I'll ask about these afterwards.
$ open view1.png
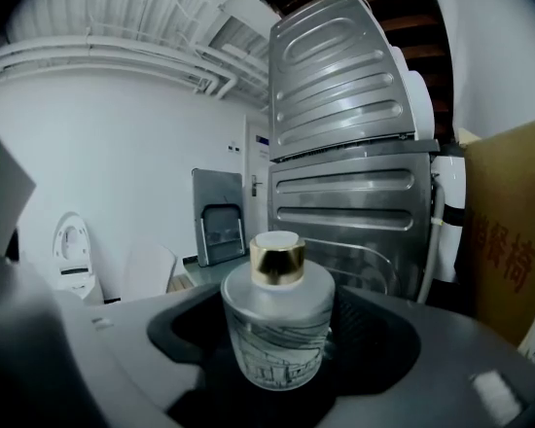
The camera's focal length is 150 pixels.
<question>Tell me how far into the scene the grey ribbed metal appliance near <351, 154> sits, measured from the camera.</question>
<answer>32.6 cm</answer>
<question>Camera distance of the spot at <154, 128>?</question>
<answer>124.8 cm</answer>
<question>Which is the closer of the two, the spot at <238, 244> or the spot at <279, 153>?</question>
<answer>the spot at <279, 153></answer>
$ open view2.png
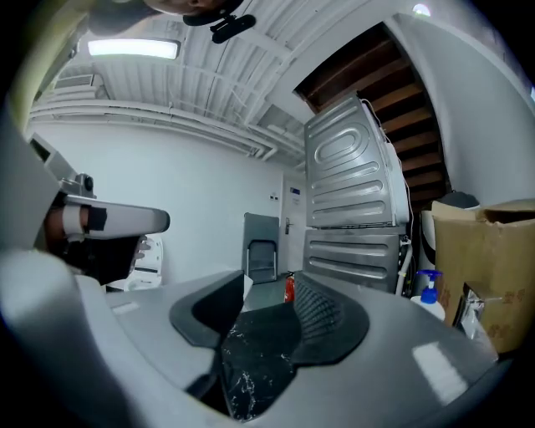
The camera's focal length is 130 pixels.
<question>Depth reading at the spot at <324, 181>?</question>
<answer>67.6 cm</answer>
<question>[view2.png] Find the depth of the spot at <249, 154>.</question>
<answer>212.3 cm</answer>
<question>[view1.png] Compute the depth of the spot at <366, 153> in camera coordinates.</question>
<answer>29.8 cm</answer>
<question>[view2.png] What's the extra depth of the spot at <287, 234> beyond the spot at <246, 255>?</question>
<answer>67.6 cm</answer>
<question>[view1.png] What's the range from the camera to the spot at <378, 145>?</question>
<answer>27.3 cm</answer>
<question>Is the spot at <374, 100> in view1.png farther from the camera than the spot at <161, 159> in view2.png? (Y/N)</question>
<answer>N</answer>
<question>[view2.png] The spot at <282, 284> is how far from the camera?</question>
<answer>183.5 cm</answer>
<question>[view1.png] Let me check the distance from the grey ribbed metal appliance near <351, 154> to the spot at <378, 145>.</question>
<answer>7.4 cm</answer>
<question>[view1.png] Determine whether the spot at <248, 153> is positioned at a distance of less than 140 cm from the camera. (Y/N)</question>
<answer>N</answer>
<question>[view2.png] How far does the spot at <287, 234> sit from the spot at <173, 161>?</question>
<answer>229.9 cm</answer>
